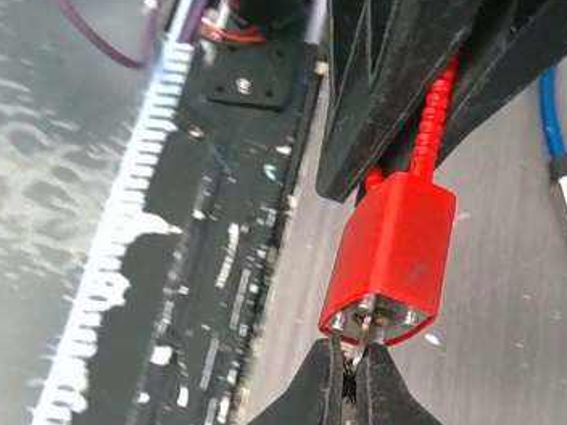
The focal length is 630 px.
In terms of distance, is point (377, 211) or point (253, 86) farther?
point (253, 86)

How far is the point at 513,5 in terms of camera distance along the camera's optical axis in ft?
0.471

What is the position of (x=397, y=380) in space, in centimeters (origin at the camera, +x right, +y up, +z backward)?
(2.1, -3.1, -11.3)

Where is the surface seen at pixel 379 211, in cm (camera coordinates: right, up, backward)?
(2.1, 0.0, -13.8)

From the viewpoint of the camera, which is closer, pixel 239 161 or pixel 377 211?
pixel 377 211

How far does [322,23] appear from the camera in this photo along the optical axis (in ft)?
1.795

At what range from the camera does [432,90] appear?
15.5 centimetres

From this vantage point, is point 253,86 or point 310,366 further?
point 253,86

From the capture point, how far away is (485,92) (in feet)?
0.500

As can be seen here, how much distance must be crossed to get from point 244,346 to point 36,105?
0.277 metres

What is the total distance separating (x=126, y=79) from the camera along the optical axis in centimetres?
55.3

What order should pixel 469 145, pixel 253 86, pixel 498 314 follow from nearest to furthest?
1. pixel 498 314
2. pixel 469 145
3. pixel 253 86

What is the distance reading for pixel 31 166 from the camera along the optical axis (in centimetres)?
52.7

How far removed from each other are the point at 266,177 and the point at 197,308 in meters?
0.111

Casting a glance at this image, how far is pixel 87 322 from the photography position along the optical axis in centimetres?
45.8

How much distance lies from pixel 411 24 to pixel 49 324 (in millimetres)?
393

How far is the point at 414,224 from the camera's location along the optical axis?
0.134 metres

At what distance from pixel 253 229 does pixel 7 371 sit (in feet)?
0.644

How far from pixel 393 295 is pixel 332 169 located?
0.063 meters

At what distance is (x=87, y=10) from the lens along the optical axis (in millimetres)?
596

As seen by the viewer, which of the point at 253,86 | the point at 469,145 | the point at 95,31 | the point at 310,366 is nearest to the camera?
the point at 310,366

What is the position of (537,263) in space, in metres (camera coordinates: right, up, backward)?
(0.175, -0.034, -0.420)

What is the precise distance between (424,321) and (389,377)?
0.068 ft
